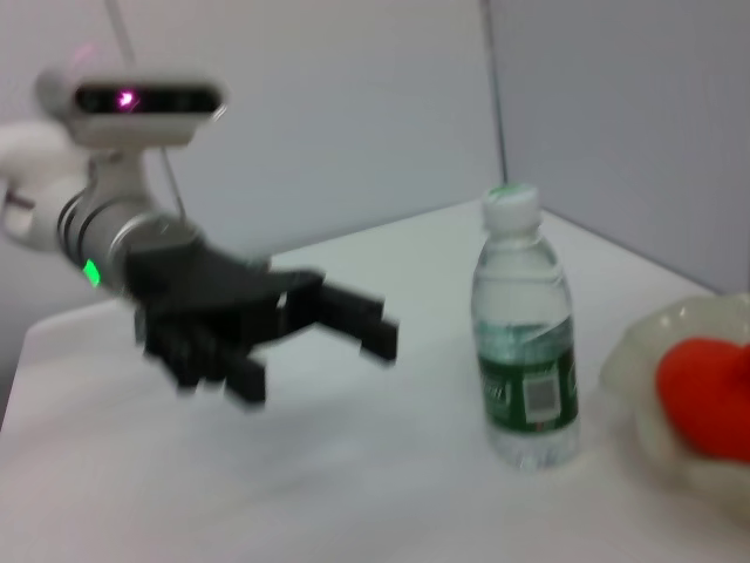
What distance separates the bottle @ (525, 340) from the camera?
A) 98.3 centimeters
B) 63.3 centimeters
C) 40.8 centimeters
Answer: C)
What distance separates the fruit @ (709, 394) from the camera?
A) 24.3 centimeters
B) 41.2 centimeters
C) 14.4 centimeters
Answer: B)
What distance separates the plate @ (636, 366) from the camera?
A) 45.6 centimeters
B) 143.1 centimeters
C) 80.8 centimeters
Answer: A)
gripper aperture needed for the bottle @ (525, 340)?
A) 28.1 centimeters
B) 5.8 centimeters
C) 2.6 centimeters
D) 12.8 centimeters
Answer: B)
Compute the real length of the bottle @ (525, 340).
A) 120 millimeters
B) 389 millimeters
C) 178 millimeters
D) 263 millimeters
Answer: C)
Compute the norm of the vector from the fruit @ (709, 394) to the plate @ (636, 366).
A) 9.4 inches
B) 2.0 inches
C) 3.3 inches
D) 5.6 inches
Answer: B)
